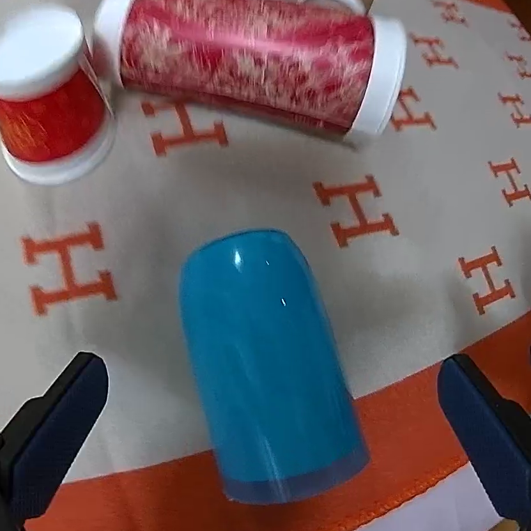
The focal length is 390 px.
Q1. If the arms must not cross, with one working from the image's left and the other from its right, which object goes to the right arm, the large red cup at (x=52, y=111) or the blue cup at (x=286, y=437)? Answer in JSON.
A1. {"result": "the blue cup"}

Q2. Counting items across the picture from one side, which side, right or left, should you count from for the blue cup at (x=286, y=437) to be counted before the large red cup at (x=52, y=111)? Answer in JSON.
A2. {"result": "right"}

